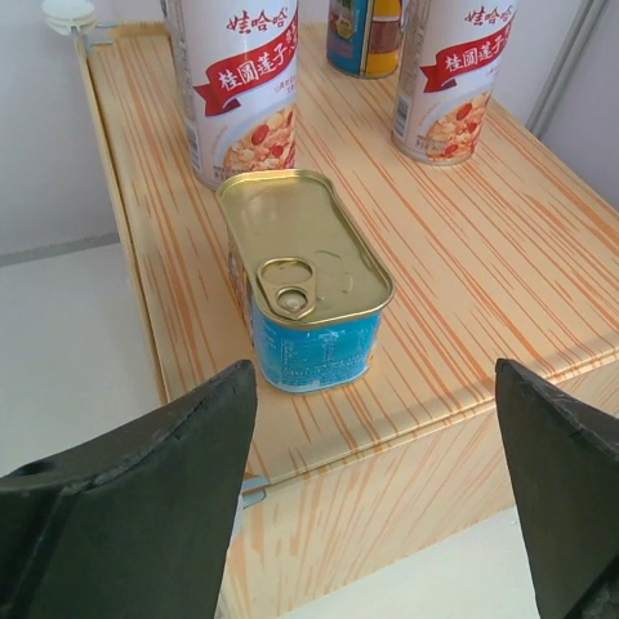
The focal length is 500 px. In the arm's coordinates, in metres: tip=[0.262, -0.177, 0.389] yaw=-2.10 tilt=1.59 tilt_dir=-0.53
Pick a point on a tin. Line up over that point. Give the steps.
Tin: pixel (314, 286)
Spot straight below the gripper: (338, 482)
Error right in the image ≈ -0.019 m
Error up in the image ≈ 0.051 m
Image right, in the arm's axes = (cos(yaw), sin(yaw)) = (cos(-2.10), sin(-2.10)) = (-0.505, -0.863)
Image up, in the arm's axes = (-sin(yaw), cos(yaw)) = (0.863, -0.505)
Move = error right × image right + error up × image up = -0.019 × (-0.505, -0.863) + 0.051 × (0.863, -0.505) = (0.054, -0.009) m
Goal = tip + move = (0.262, -0.177) + (0.054, -0.009) = (0.316, -0.186) m
Length of the move = √(0.054² + (-0.009)²) = 0.055 m
Lined up before moving (within 0.02 m)? 0.055 ≥ 0.02, so no
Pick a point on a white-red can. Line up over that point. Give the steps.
White-red can: pixel (457, 38)
Spot straight below the gripper: (338, 482)
Error right in the image ≈ 0.046 m
Error up in the image ≈ 0.230 m
Image right, in the arm's axes = (cos(yaw), sin(yaw)) = (cos(-2.10), sin(-2.10)) = (-0.505, -0.863)
Image up, in the arm's axes = (-sin(yaw), cos(yaw)) = (0.863, -0.505)
Move = error right × image right + error up × image up = 0.046 × (-0.505, -0.863) + 0.230 × (0.863, -0.505) = (0.175, -0.156) m
Goal = tip + move = (0.262, -0.177) + (0.175, -0.156) = (0.437, -0.333) m
Length of the move = √(0.175² + (-0.156)²) = 0.234 m
Lined up before moving (within 0.02 m)? 0.234 ≥ 0.02, so no
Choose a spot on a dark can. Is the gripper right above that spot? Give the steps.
Dark can: pixel (365, 29)
Spot straight below the gripper: (338, 482)
Error right in the image ≈ -0.002 m
Error up in the image ≈ 0.344 m
Image right, in the arm's axes = (cos(yaw), sin(yaw)) = (cos(-2.10), sin(-2.10)) = (-0.505, -0.863)
Image up, in the arm's axes = (-sin(yaw), cos(yaw)) = (0.863, -0.505)
Move = error right × image right + error up × image up = -0.002 × (-0.505, -0.863) + 0.344 × (0.863, -0.505) = (0.298, -0.172) m
Goal = tip + move = (0.262, -0.177) + (0.298, -0.172) = (0.560, -0.349) m
Length of the move = √(0.298² + (-0.172)²) = 0.344 m
Lined up (within 0.02 m)? 0.344 ≥ 0.02, so no
